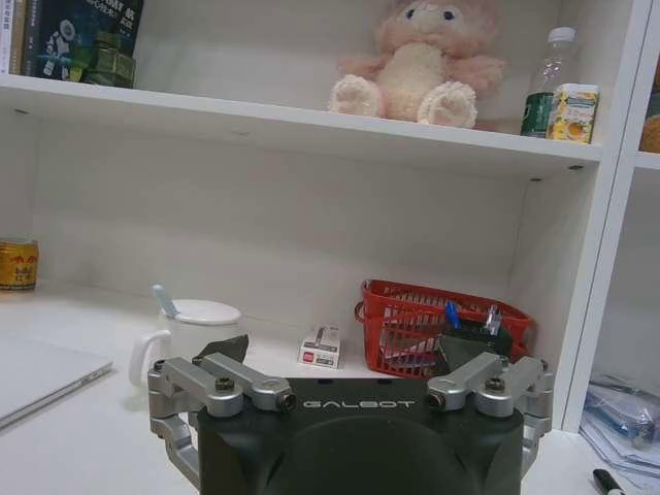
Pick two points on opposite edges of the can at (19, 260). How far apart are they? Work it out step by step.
Actual size ≈ 9.2 cm
Edge pixels: (19, 238), (19, 291)
Size in pixels = 291 - 238 = 53 px
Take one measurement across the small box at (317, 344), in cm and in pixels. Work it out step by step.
Actual size ≈ 5.6 cm
Edge pixels: (302, 342), (339, 347)
Size in pixels = √((339 - 302)² + (347 - 342)²) = 37 px
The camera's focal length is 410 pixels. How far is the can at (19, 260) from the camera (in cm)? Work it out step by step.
Depth = focal length · actual size / size in pixels = 410 · 9.2 / 53 = 71.2 cm
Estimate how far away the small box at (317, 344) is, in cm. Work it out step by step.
Depth = focal length · actual size / size in pixels = 410 · 5.6 / 37 = 62.1 cm
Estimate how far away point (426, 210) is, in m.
0.729
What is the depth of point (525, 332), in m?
0.591
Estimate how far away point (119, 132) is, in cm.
80.1
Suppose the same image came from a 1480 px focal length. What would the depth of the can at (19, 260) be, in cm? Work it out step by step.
Depth = focal length · actual size / size in pixels = 1480 · 9.2 / 53 = 256.9 cm
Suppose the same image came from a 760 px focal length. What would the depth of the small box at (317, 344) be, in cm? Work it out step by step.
Depth = focal length · actual size / size in pixels = 760 · 5.6 / 37 = 115.0 cm
